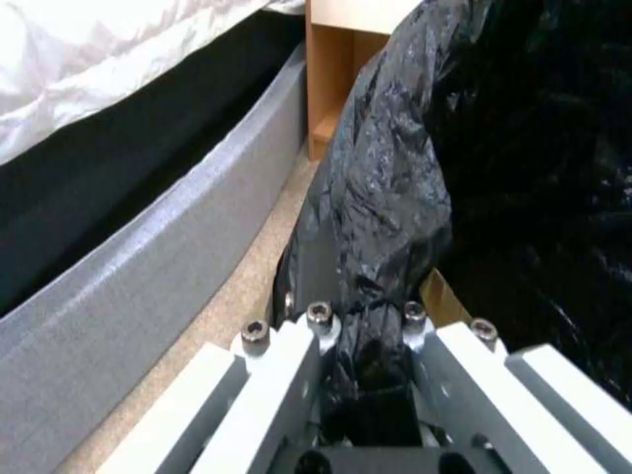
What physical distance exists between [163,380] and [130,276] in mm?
158

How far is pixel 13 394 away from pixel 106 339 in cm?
10.0

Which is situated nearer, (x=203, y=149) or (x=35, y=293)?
(x=35, y=293)

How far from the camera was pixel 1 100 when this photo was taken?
286 mm

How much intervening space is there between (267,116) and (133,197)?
0.971ft

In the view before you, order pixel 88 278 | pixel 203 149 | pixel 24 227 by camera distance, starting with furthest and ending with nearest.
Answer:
pixel 203 149 > pixel 88 278 > pixel 24 227

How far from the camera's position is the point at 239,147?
0.585 metres

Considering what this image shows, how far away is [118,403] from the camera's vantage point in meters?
0.494

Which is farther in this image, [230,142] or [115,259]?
[230,142]

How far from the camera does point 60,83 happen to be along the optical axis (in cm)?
33.1

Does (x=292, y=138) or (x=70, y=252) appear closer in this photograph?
(x=70, y=252)

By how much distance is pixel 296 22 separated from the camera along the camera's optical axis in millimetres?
760

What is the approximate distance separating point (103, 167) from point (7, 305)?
15.7 cm

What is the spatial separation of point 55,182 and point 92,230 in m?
0.067

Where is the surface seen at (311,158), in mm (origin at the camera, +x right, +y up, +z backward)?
(-11, 161, -881)

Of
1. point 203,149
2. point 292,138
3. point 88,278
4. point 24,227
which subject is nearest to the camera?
point 24,227

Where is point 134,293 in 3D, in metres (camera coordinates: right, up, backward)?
(-0.259, -0.061, -0.457)

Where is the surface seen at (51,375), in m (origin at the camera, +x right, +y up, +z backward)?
(-0.330, -0.130, -0.396)

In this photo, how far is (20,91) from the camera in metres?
0.297

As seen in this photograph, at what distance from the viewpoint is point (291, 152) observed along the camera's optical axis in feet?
2.672

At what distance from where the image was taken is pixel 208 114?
0.548m

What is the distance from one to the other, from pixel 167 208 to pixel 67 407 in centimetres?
23.9

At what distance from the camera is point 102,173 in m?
0.415
